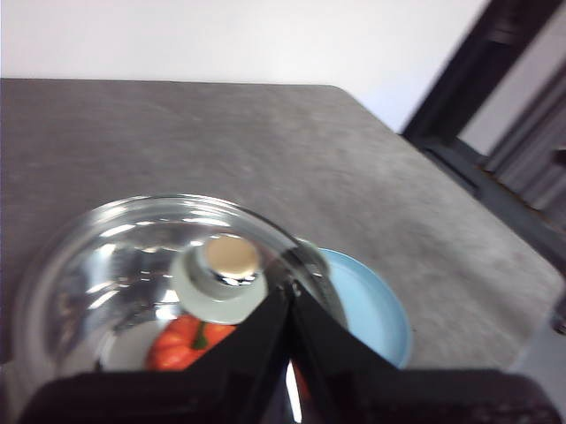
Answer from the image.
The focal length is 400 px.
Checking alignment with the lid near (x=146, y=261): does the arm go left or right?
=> Left
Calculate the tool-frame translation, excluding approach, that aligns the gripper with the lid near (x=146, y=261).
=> Left by 0.131 m, then down by 0.099 m
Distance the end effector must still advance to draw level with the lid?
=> Approximately 0.215 m
